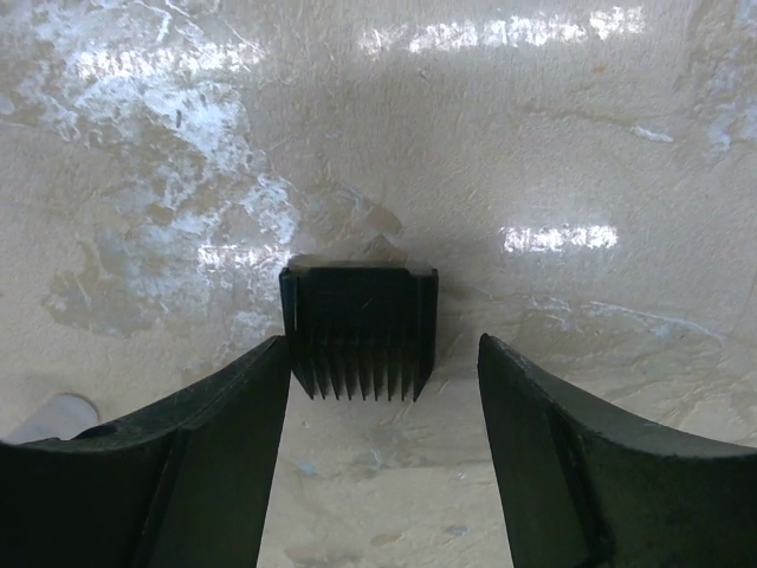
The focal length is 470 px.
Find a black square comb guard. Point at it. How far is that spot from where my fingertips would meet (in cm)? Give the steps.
Where the fingertips would meet: pixel (383, 347), depth ≈ 14.9 cm
Black square comb guard: pixel (358, 329), depth ≈ 14.9 cm
Forward = object depth - fingertip depth = 14.9 - 14.9 = 0.0 cm
Right of the fingertips ≈ -0.8 cm
Down from the fingertips ≈ -0.6 cm
Straight-line distance = √(forward² + right² + down²) = √(0.0² + (-0.8)² + (-0.6)²) = 1.0 cm
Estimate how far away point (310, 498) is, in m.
0.192
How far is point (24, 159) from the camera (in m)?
0.142
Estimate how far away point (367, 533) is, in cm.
19.8
